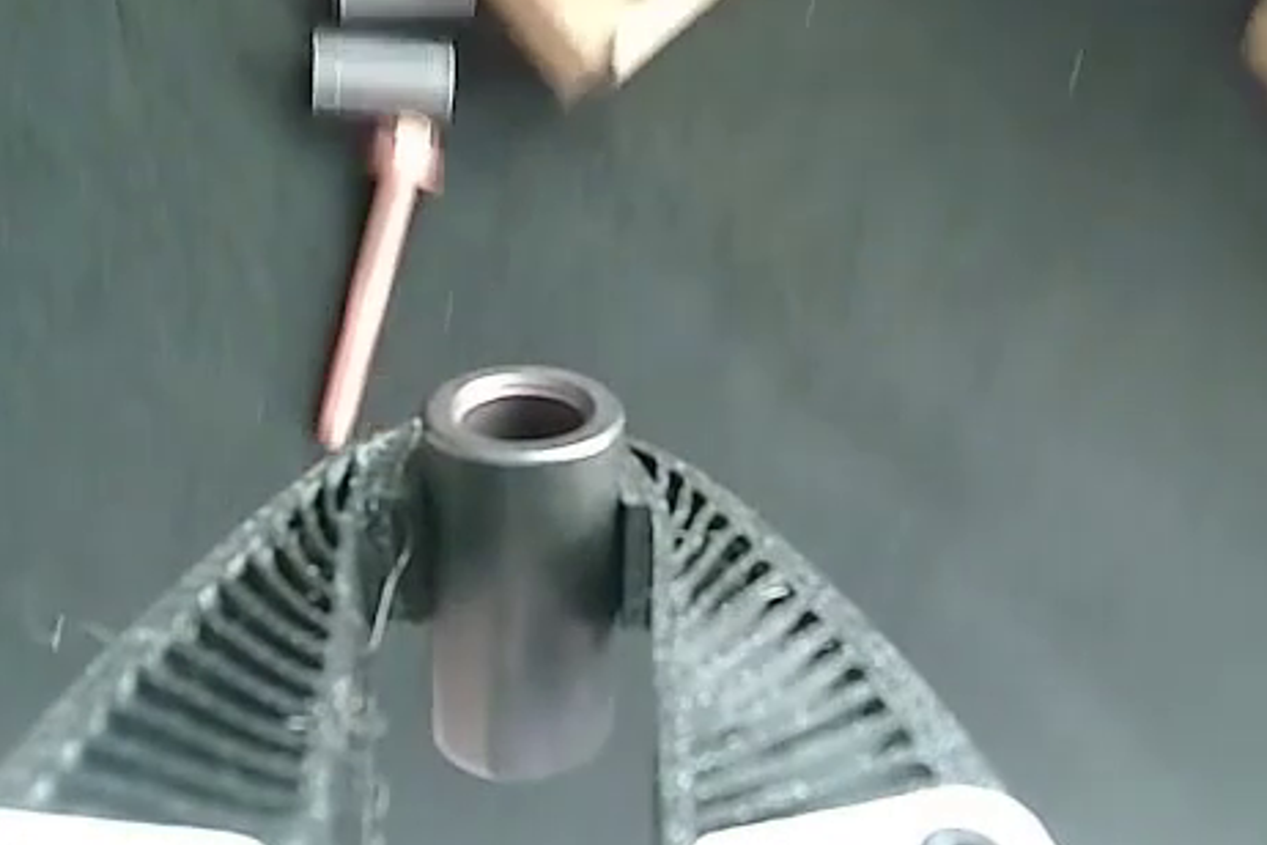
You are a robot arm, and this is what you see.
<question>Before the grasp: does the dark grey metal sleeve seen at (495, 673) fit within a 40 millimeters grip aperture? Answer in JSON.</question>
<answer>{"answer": true}</answer>
